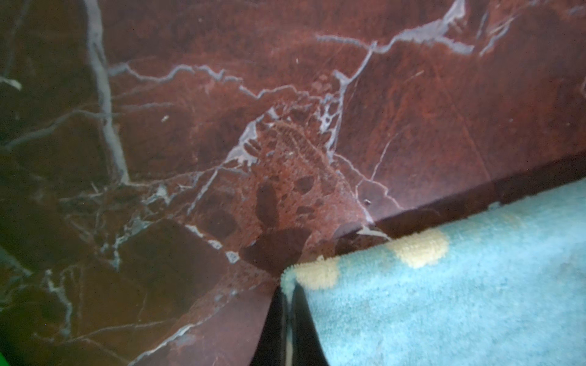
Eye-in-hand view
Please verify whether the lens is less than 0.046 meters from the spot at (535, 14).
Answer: no
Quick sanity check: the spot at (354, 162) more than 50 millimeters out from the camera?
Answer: yes
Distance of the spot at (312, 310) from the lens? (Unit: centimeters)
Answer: about 9.4 centimeters
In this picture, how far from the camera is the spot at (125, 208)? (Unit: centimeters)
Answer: about 9.1 centimeters
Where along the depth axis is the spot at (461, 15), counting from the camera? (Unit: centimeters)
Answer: about 7.7 centimeters
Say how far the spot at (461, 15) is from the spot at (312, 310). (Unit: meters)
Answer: about 0.126 meters
